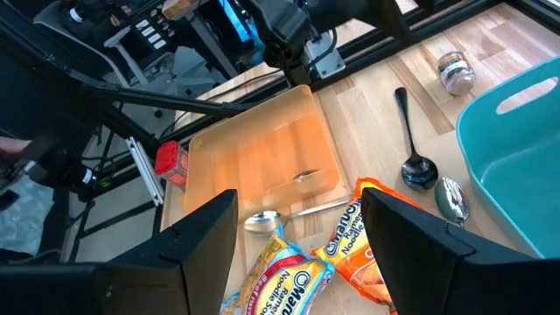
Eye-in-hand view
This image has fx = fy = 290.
From the lens, the green bin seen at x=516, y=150 is about 13.3 inches away.
The off-center distance of the small jar from the gripper centerline is 9.6 inches to the right.
The distance separating the black spoon from the fingertips is 14.3 inches.
Looking through the wrist camera, the vertical separation between the gripper's forward line and the small jar is 1.0 inches up.
In this image, the green bin sits on the gripper's right.
Along the camera's viewing axis, the small jar is 16.0 inches out.
